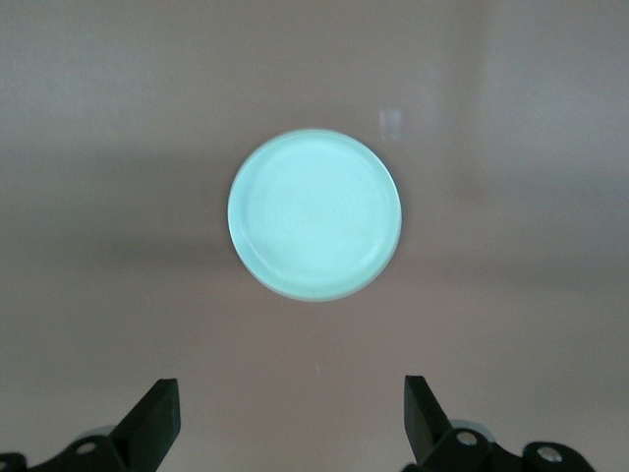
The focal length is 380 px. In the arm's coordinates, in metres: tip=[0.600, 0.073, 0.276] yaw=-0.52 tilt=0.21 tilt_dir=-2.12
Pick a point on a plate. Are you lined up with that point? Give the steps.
Plate: pixel (315, 210)
Going straight down, the gripper lands at: (309, 222)
Gap right in the picture ≈ 0.007 m
Gap up in the picture ≈ 0.013 m
Picture right, in the arm's axes = (cos(yaw), sin(yaw)) = (cos(-0.52), sin(-0.52)) = (0.868, -0.497)
Picture up, in the arm's axes = (-sin(yaw), cos(yaw)) = (0.497, 0.868)
Move = gap right × picture right + gap up × picture up = 0.007 × (0.868, -0.497) + 0.013 × (0.497, 0.868) = (0.013, 0.008) m
New position = tip + move = (0.600, 0.073) + (0.013, 0.008) = (0.613, 0.081) m
Distance to move = √(0.013² + 0.008²) = 0.015 m
Lined up (within 0.02 m)? 0.015 < 0.02, so yes
